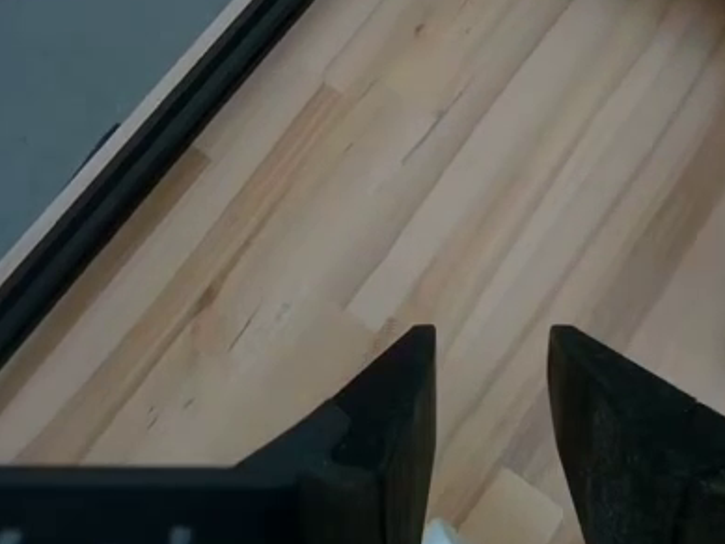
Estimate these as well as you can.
3D dist pixel (431, 235) to pixel (584, 457) (millimetres) ... 266
3D dist pixel (435, 276) to pixel (58, 133) (millimetres) ... 1215
3D dist pixel (714, 192) to pixel (304, 2) (millimetres) ... 276
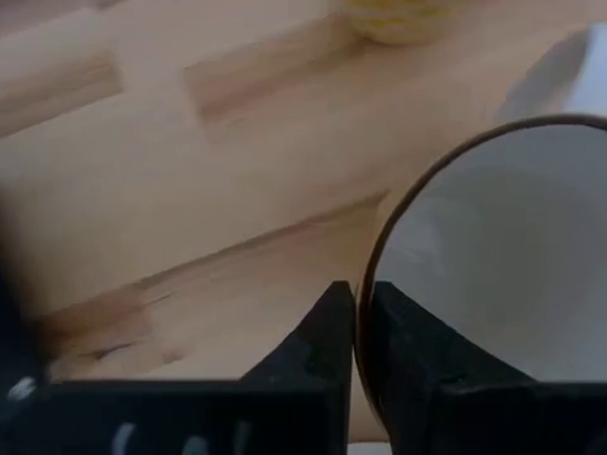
3D dist pixel (570, 306) to pixel (143, 388) (millimetres) ... 119
3D dist pixel (256, 182) to pixel (124, 202) (millimetres) ... 68
3D dist pixel (143, 80) to pixel (218, 94) (millimetres) ... 38
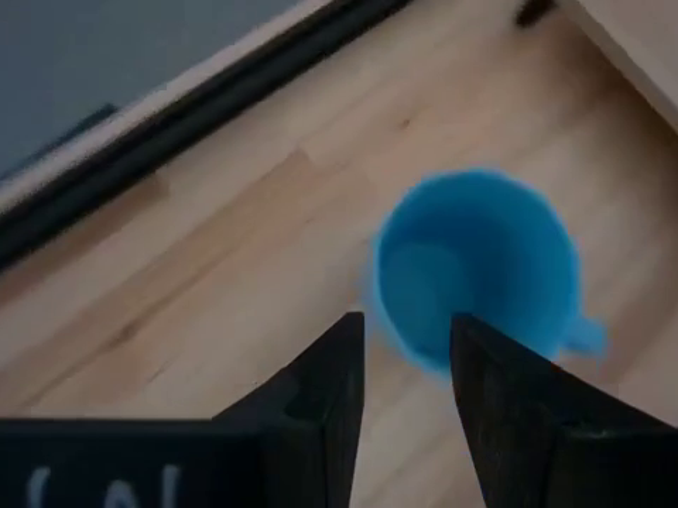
3D dist pixel (202, 58) to pixel (444, 58) (millimetres) ... 156
3D dist pixel (2, 205) to pixel (472, 261) (millimetres) ... 256
3D dist pixel (71, 117) to pixel (100, 91) (millimetres) ... 23
